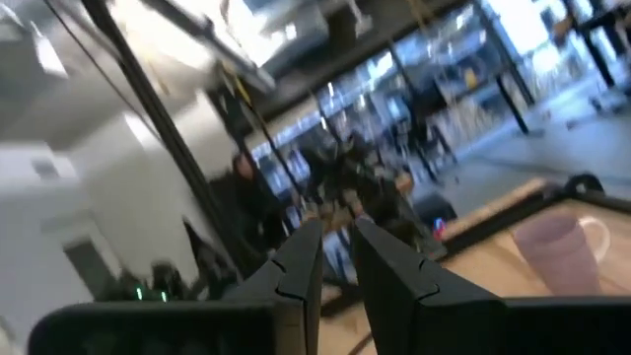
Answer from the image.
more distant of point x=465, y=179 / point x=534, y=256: point x=465, y=179
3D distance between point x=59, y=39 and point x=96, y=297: 2.8 metres
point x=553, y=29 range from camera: 4.0 metres
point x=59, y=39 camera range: 2.4 metres
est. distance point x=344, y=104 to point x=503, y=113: 2.1 metres
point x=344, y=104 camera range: 4.3 metres
